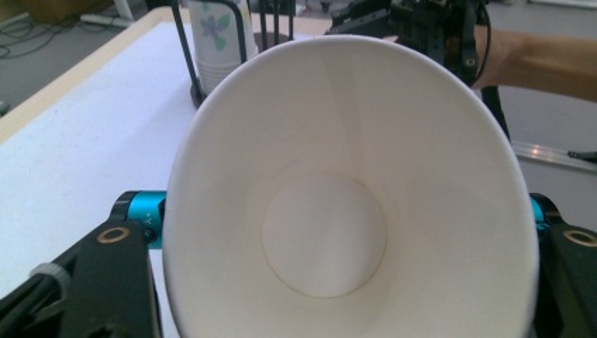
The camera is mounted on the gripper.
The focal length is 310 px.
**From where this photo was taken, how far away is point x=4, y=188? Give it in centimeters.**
28.4

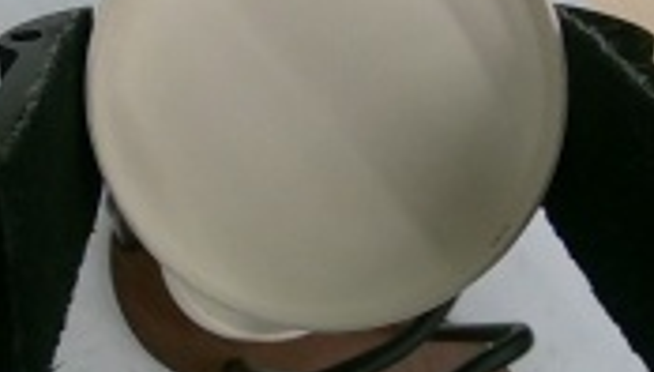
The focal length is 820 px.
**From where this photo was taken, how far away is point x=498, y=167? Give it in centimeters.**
10.1

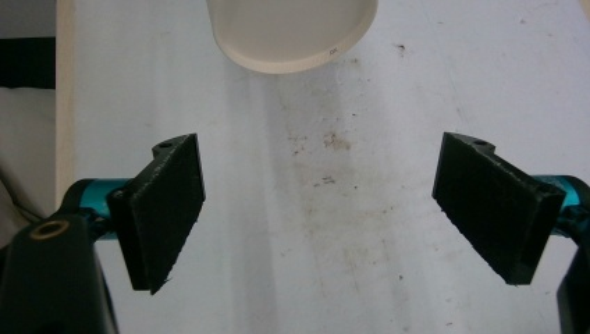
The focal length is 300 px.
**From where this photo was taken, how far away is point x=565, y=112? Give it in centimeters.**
28.5

